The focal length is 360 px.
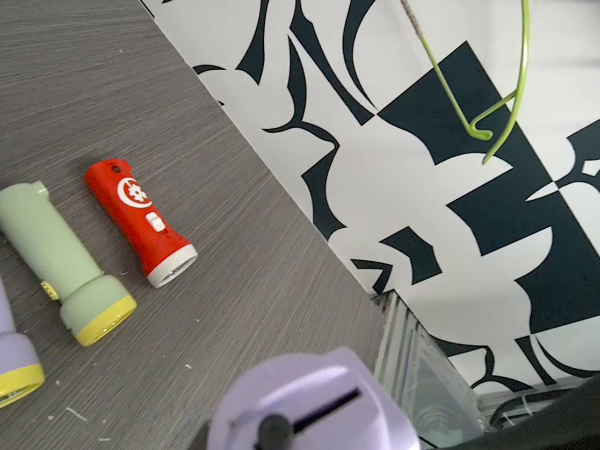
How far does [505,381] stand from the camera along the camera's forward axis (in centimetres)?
67.2

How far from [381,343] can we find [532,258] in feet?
0.84

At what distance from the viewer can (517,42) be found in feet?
1.44

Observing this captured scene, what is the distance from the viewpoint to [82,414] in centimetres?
25.3

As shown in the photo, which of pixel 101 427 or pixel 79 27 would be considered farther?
pixel 79 27

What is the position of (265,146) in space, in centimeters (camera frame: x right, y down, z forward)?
(-6.0, -12.5, 61.8)

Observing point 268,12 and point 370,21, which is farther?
point 268,12

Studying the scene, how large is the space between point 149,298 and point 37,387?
10.6 centimetres

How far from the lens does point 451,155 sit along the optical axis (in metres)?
0.52

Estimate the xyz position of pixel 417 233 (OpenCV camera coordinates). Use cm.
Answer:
(19.2, 1.4, 59.7)

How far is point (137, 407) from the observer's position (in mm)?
281

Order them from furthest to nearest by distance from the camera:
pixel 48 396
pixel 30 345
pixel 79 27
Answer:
pixel 79 27 → pixel 48 396 → pixel 30 345

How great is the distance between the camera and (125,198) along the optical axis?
12.60 inches

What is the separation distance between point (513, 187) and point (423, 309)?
253mm

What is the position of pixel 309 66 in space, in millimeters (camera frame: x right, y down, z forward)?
(14, -215, 534)

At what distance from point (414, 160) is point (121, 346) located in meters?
0.45

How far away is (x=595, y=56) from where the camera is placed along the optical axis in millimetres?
420

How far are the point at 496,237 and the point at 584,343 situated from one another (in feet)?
0.75

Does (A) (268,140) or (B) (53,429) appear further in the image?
(A) (268,140)

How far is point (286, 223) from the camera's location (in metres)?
0.53

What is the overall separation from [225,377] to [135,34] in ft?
1.39

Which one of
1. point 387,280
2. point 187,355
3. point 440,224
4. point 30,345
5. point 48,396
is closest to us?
point 30,345

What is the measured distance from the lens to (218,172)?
18.72 inches
